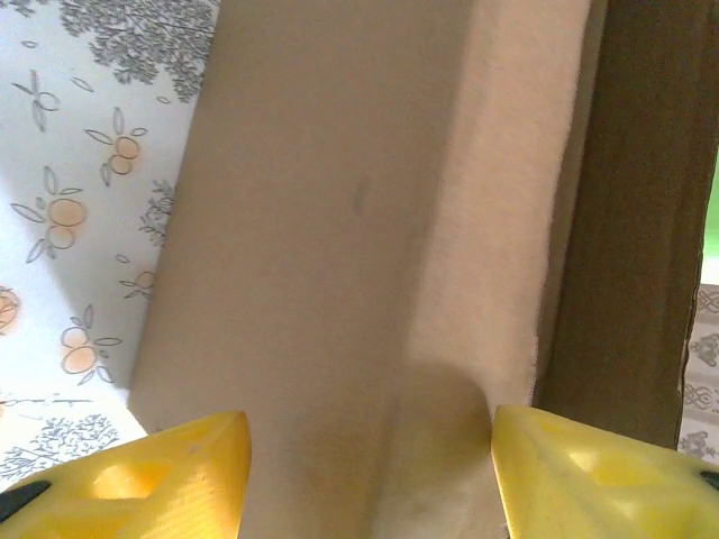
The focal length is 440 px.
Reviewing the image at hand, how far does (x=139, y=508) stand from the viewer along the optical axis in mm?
58

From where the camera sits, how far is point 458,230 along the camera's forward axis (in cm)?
8.9

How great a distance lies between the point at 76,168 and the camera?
174 mm

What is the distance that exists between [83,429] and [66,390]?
2.0cm

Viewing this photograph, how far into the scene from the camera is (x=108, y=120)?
7.12 inches

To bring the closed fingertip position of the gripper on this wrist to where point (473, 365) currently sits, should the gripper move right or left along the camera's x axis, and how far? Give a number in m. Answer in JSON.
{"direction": "right", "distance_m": 0.022}

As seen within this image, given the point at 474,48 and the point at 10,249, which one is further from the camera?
the point at 10,249

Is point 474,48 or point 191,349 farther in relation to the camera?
point 191,349

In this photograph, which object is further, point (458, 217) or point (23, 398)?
point (23, 398)

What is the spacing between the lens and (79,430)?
0.607ft

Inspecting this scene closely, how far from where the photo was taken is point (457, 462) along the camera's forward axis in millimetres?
94

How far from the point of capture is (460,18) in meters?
0.090

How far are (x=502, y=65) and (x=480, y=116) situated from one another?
0.55 inches

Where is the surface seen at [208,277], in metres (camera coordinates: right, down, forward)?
(-0.056, 0.003, 0.158)

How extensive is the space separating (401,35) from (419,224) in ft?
0.158

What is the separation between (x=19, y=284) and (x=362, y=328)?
14.7 centimetres

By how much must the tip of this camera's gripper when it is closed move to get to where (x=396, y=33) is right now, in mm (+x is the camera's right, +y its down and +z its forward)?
(6, -91, 10)

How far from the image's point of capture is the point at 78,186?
0.175 metres

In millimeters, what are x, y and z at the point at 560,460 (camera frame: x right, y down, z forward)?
(30, 29, 67)

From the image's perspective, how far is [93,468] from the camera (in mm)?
68

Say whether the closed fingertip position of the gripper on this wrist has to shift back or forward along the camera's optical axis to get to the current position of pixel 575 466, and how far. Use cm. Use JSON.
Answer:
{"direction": "back", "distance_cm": 2.8}

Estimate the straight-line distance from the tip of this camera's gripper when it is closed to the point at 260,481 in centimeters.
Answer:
3.6

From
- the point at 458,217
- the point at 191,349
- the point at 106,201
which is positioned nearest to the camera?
the point at 458,217

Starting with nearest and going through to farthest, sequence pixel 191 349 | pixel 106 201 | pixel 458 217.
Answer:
pixel 458 217, pixel 191 349, pixel 106 201

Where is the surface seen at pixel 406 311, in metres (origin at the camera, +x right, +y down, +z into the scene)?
(0.008, 0.008, 0.086)

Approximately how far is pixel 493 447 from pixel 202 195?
0.143 metres

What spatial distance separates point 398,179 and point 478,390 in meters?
0.050
